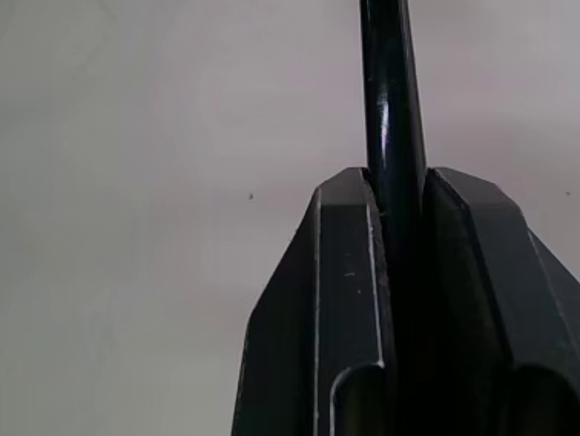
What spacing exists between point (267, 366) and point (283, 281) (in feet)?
0.04

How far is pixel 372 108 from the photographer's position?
0.327ft

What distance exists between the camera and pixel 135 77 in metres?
0.21

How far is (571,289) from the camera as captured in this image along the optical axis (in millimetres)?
65

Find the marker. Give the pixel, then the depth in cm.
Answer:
[388,85], 9.9 cm

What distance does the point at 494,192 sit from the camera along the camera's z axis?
7.9 cm

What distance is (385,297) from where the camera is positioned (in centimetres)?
6.6

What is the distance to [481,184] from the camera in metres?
0.08

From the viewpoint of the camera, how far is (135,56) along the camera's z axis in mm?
213

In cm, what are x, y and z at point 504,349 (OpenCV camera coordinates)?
(2.1, 1.3, 5.9)

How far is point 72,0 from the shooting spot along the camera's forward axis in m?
0.22

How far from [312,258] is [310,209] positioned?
0.033 ft

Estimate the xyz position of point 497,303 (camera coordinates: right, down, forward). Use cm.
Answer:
(2.1, 0.9, 6.2)

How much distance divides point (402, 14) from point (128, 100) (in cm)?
12.5

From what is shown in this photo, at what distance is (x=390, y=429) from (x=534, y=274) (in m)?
0.02
